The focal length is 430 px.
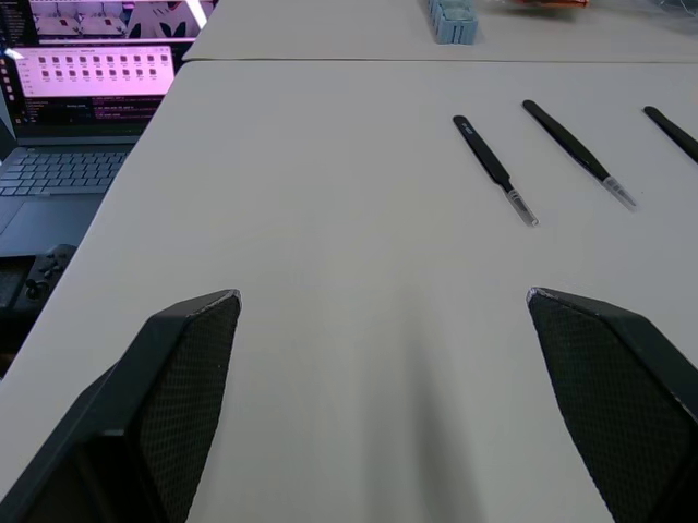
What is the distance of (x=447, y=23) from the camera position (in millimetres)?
344

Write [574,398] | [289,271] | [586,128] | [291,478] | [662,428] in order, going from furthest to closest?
[586,128]
[289,271]
[291,478]
[574,398]
[662,428]

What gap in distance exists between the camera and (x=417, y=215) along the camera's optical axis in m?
0.202

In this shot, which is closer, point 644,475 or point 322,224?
point 644,475

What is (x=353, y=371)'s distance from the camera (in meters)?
0.147

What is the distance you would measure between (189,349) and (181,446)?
0.015 metres

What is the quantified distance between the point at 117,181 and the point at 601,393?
23.6 centimetres

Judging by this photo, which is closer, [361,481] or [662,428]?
[662,428]

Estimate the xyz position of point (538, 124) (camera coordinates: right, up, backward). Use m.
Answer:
(0.113, 0.081, -0.255)

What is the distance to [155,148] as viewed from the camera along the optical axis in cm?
24.8

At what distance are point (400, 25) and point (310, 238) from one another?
10.59 inches

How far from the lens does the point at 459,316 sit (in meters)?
0.162

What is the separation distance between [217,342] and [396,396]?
0.246 ft

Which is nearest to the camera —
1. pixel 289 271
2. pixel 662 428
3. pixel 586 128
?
pixel 662 428

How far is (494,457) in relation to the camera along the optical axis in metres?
0.127

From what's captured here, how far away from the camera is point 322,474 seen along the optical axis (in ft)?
0.403

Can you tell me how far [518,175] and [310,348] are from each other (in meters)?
0.144

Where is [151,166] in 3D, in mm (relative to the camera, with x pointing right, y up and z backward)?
(-109, 52, -236)

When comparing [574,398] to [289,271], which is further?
[289,271]

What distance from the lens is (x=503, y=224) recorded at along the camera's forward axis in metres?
0.197

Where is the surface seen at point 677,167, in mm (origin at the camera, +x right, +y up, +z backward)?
(174, 49, -225)

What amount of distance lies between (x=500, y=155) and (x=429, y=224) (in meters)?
0.072

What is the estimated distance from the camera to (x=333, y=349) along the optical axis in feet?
0.501
